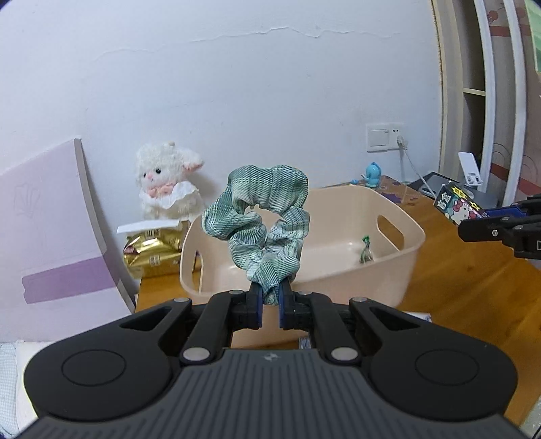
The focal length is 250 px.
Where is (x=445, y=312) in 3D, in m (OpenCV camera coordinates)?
(0.260, 0.136, 0.290)

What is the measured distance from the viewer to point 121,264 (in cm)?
64.0

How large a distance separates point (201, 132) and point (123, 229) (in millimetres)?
302

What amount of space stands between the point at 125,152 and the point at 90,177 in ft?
0.409

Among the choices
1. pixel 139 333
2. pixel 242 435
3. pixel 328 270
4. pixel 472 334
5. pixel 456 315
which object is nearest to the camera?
pixel 242 435

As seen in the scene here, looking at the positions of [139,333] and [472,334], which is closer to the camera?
[139,333]

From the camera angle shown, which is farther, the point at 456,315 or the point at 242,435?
the point at 456,315

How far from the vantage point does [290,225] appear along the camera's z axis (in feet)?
0.531

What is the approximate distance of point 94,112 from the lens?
18.35 inches

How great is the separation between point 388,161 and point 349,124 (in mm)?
207

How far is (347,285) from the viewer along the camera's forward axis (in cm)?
25.2

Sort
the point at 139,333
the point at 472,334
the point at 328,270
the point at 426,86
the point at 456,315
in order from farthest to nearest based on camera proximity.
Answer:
the point at 426,86, the point at 328,270, the point at 456,315, the point at 472,334, the point at 139,333

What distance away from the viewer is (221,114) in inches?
22.60

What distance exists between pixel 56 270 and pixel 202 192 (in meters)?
0.480

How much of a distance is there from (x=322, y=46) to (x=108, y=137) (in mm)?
605

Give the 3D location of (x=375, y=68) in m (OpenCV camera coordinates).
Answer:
(0.319, -0.466, 0.617)

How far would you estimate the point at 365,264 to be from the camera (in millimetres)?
242

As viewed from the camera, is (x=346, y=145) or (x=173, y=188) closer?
(x=173, y=188)

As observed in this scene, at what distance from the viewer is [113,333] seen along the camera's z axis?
0.062 m

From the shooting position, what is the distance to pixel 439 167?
0.859 meters

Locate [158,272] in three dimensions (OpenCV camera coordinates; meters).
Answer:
(-0.218, 0.098, 0.446)

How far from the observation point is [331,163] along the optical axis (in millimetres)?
718

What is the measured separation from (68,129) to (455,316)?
2.927ft
